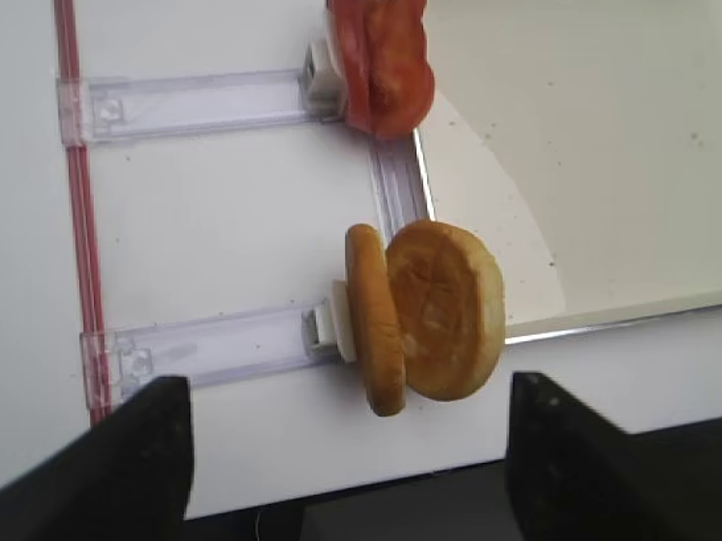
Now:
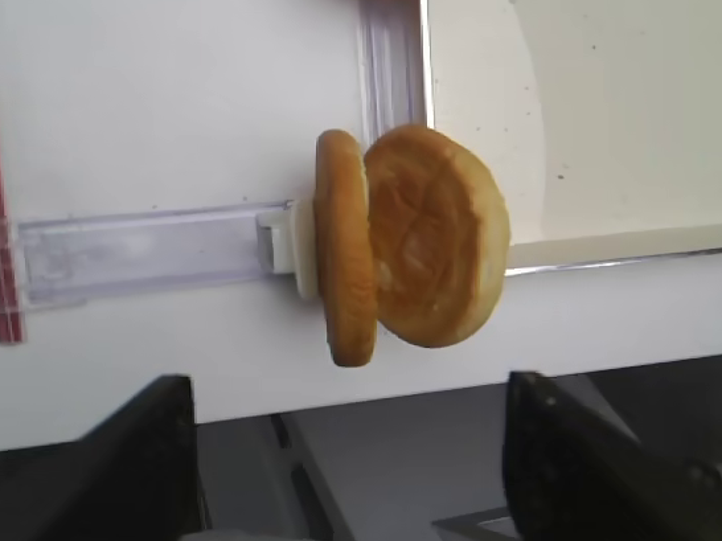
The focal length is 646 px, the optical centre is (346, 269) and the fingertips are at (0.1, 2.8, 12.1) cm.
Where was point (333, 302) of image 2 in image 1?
[367, 342]
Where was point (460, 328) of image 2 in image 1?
[476, 369]
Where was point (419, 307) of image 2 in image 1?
[441, 362]
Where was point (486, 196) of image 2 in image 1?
[479, 255]
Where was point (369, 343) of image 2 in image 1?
[400, 376]
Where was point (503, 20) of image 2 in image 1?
[481, 154]
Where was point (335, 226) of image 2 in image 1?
[362, 285]
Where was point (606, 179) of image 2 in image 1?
[591, 263]
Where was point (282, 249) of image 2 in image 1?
[324, 324]
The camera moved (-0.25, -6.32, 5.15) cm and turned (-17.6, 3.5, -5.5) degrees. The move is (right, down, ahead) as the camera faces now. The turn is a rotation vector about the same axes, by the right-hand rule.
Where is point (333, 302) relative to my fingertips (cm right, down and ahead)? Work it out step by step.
Match in image 1: (367, 342)
Lens distortion: small
Corrected for the turn = (367, 342) rotated by (17.6, -3.5, 5.5) degrees = (330, 142)
Shift in y = 142 - 302 = -160 px
Pixels from centre = 142 - 269 = -127 px
Depth = (focal length * move down - pixels from centre * move ahead) / shift = (646 * (-6.32) - (-127) * 5.15) / (-160) = (-4082.72 - (-654.05)) / (-160) = -3428.67 / (-160) = 21.4 cm
Right of the camera = (x - centre x) * depth / focal length = (333 - 346) * 21.4 / 646 = -0.4 cm
Down from the camera = (y - centre y) * depth / focal length = (302 - 269) * 21.4 / 646 = 1.1 cm
From the fingertips = (right, down, depth) - fingertips = (-0.4, 1.1, 21.4) - (0.1, 2.8, 12.1) = (-0.5, -1.7, 9.3) cm
If I closed now, would that point be between the fingertips? no
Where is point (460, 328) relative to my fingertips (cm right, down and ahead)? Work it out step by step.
Match in image 1: (476, 369)
Lens distortion: small
Corrected for the turn = (476, 369) rotated by (17.6, -3.5, 5.5) degrees = (434, 179)
Shift in y = 179 - 328 = -149 px
Pixels from centre = 179 - 269 = -90 px
Depth = (focal length * move down - pixels from centre * move ahead) / shift = (646 * (-6.32) - (-90) * 5.15) / (-149) = (-4082.72 - (-463.5)) / (-149) = -3619.22 / (-149) = 24.3 cm
Right of the camera = (x - centre x) * depth / focal length = (460 - 346) * 24.3 / 646 = 4.3 cm
Down from the camera = (y - centre y) * depth / focal length = (328 - 269) * 24.3 / 646 = 2.2 cm
From the fingertips = (right, down, depth) - fingertips = (4.3, 2.2, 24.3) - (0.1, 2.8, 12.1) = (4.2, -0.6, 12.2) cm
If I closed now, would that point be between the fingertips? no
